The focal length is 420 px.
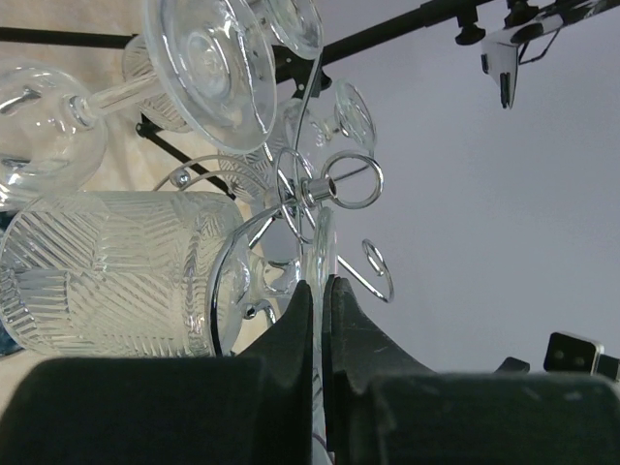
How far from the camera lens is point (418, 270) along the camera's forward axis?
2.431 ft

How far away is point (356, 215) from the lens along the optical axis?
76.8 centimetres

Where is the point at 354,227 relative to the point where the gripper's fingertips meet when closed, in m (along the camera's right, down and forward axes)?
(0.076, -0.029, 0.625)

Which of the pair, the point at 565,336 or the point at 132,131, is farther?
the point at 132,131

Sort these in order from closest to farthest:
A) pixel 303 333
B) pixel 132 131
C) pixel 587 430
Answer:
pixel 587 430 → pixel 303 333 → pixel 132 131

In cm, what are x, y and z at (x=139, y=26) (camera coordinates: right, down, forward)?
(-25.0, -30.1, 61.7)

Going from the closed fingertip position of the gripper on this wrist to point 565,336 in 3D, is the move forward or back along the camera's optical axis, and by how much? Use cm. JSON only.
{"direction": "forward", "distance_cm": 24.1}

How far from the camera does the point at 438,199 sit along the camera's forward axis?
0.70 m

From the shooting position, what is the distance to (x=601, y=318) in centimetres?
63.3

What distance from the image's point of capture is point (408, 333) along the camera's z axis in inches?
30.31

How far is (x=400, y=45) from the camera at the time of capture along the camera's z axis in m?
0.69

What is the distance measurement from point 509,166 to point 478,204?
7.7cm

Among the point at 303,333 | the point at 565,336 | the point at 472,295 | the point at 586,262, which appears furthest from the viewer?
the point at 472,295

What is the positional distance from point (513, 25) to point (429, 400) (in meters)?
0.41

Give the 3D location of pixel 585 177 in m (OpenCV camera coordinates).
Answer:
(0.415, -0.082, 0.609)

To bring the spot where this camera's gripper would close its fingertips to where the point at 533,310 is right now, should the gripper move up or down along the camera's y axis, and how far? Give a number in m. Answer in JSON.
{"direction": "down", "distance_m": 0.109}

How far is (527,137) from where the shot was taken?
63.2 centimetres

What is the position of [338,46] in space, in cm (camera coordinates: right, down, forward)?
(3.0, -19.2, 42.8)

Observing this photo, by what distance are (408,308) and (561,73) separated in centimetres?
45.1

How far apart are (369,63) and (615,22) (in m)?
0.36

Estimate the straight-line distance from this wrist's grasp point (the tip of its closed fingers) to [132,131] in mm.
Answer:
506

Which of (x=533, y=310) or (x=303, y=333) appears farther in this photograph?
(x=533, y=310)

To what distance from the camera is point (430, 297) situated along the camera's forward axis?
29.13 inches

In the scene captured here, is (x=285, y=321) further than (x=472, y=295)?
No

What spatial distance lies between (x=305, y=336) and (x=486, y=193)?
2.142 ft

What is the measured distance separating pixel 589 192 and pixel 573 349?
0.34 meters

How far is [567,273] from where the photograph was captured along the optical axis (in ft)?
2.11
